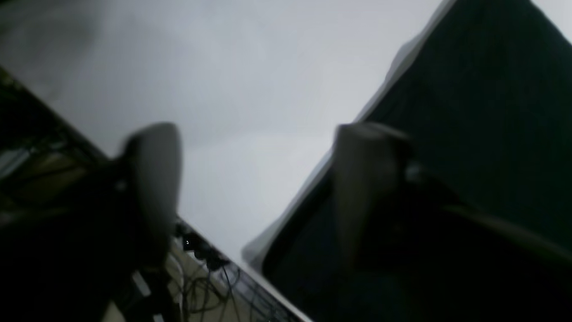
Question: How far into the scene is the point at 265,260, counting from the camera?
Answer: roughly 9.2 in

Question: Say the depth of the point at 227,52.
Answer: roughly 9.6 in

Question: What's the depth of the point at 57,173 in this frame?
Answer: roughly 31.1 in

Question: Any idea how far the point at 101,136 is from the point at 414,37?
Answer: roughly 9.9 in

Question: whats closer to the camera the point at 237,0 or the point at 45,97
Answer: the point at 45,97

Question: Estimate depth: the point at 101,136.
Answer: roughly 8.5 in

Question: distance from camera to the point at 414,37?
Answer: roughly 11.3 in

